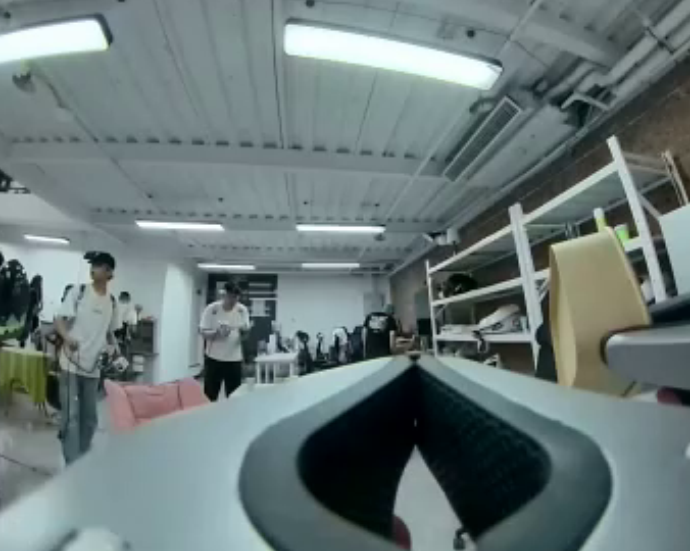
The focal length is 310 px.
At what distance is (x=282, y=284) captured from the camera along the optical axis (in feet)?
21.790

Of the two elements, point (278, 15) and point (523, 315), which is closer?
point (278, 15)

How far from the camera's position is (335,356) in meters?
6.490

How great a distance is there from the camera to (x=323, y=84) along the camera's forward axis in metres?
2.118

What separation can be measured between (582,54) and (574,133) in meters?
0.820

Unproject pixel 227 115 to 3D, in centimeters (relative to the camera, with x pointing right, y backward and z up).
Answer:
(-110.9, -252.6, 137.6)

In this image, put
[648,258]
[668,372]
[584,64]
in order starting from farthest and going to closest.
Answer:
[584,64]
[648,258]
[668,372]

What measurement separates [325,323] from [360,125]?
468.0 centimetres

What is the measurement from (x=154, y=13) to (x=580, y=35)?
9.273 feet

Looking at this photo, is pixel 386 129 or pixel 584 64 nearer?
pixel 584 64

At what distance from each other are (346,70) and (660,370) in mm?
2421

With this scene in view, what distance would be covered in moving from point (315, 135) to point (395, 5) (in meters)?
1.570

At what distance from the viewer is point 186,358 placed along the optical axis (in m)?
6.836

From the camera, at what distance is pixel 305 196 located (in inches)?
169.44

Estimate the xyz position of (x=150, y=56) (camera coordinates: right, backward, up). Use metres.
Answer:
(-1.525, -1.804, 1.491)

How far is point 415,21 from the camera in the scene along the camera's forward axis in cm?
146.9

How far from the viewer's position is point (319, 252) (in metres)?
6.309

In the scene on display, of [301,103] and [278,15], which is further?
[301,103]

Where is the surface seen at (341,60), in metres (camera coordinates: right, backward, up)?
(-0.062, -1.430, 1.152)

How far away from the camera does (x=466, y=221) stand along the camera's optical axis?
437.5cm

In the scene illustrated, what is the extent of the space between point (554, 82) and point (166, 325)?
23.470 feet

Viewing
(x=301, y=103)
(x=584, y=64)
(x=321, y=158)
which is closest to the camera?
(x=584, y=64)

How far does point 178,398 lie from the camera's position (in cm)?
201.2
